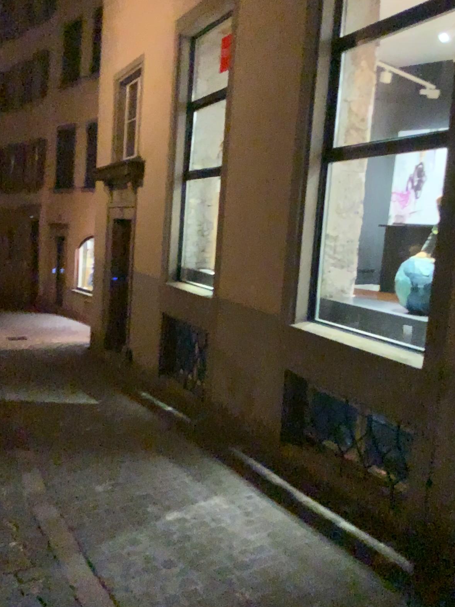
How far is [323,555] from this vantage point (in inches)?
139

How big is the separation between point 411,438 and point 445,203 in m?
1.42

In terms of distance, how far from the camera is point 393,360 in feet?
12.9

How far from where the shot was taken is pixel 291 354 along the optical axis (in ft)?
16.3

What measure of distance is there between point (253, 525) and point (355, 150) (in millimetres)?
2671

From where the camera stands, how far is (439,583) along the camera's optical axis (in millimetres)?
3263

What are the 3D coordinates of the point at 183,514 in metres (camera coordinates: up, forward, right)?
(-1.37, 4.03, -0.28)

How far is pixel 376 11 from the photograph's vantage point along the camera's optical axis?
4.49 m

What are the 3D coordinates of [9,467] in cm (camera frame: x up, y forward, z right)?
(-124, 463, -164)

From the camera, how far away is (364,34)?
4488mm

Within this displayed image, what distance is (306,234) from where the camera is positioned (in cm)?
497

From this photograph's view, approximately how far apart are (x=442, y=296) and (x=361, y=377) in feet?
3.07

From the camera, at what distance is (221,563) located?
3393 mm

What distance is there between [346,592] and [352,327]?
207 cm

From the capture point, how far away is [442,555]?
3498 millimetres

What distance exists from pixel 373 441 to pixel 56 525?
6.94ft

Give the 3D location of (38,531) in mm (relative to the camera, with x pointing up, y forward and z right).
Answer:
(-1355, 3664, -1122)
